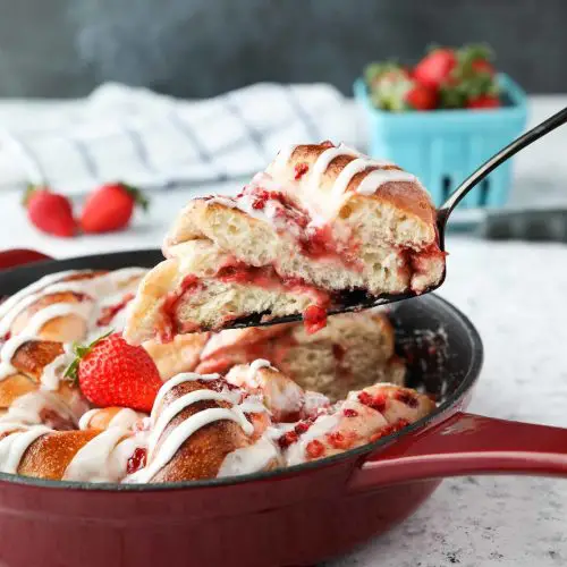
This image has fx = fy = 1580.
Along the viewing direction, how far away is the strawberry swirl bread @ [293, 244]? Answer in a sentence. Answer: The strawberry swirl bread @ [293, 244] is at a depth of 0.639 metres.
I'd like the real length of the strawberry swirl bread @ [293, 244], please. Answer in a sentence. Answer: Measured along its longest side, the strawberry swirl bread @ [293, 244] is about 0.127 metres.
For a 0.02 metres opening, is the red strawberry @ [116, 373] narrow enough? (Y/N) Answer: N.
